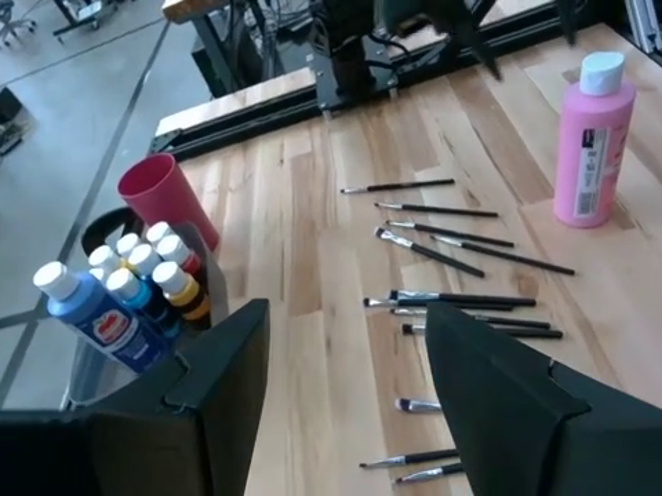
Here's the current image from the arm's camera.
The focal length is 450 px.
Operator: Is the left half of the image free of the pink paint bottle near (599, 98)?
a: yes
b: no
Robot: a: yes
Operator: If the pink paint bottle near (599, 98) is going to bump into the blue bottle near (80, 305) by moving sideways, it has to move which way in the picture, right or left?
a: left
b: right
Robot: a: left
Operator: In the camera's view, would moving the gripper a little to the right bring it sideways nearer to the blue bottle near (80, 305)?
a: no
b: yes
Robot: a: no
Operator: In image coordinates where y increases downward, which object has the smaller y value: the blue bottle near (80, 305) or the pink paint bottle near (599, 98)?
a: the pink paint bottle
b: the blue bottle
Robot: a: the pink paint bottle
